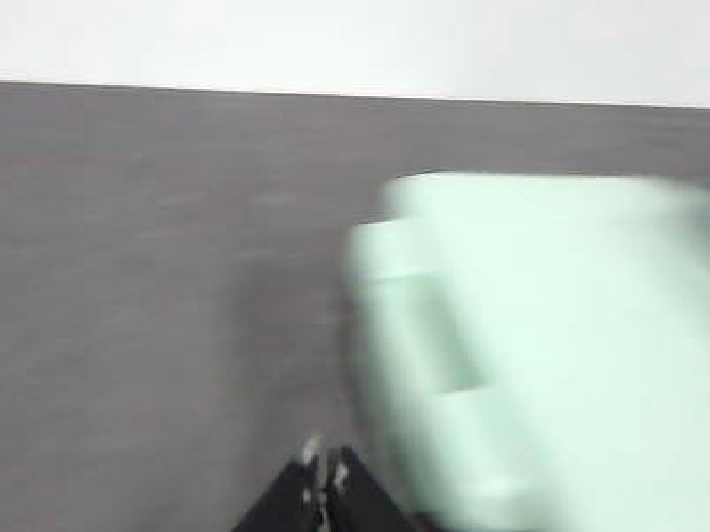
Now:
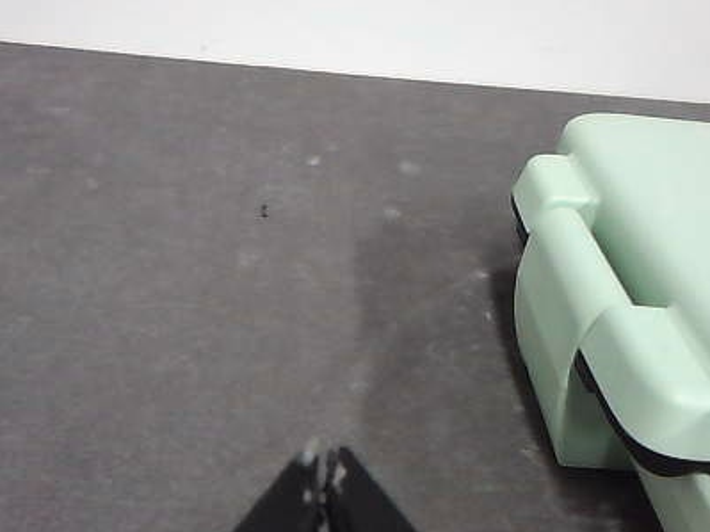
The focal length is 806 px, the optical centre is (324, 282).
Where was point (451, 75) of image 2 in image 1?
[306, 86]
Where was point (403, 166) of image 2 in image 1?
[264, 199]
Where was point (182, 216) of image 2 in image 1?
[56, 276]
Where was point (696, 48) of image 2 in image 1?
[526, 53]
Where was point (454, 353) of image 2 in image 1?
[316, 402]
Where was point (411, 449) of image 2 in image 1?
hidden
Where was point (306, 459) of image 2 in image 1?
on the gripper
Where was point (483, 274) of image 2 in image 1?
[339, 315]
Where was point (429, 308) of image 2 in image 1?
[293, 357]
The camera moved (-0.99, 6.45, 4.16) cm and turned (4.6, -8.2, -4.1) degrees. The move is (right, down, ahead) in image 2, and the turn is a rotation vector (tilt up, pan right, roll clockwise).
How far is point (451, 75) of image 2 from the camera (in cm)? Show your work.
Match in image 1: (306, 86)
Lens distortion: small
Corrected for the turn = (306, 86) rotated by (-4.6, 8.2, 4.1) degrees = (433, 155)
Disparity in y = 155 − 75 = 80 px
Pixels from centre = 155 − 282 = -127 px
Depth = (focal length × move down − pixels from centre × move ahead) / disparity = (806 × 6.45 − (-127) × 4.16) / 80 = (5198.7 − (-528.32)) / 80 = 5727.02 / 80 = 71.6 cm
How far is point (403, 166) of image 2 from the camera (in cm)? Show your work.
Match in image 1: (264, 199)
Lens distortion: small
Corrected for the turn = (264, 199) rotated by (-4.6, 8.2, 4.1) degrees = (383, 264)
Disparity in y = 264 − 166 = 98 px
Pixels from centre = 264 − 282 = -18 px
Depth = (focal length × move down − pixels from centre × move ahead) / disparity = (806 × 6.45 − (-18) × 4.16) / 98 = (5198.7 − (-74.88)) / 98 = 5273.58 / 98 = 53.8 cm
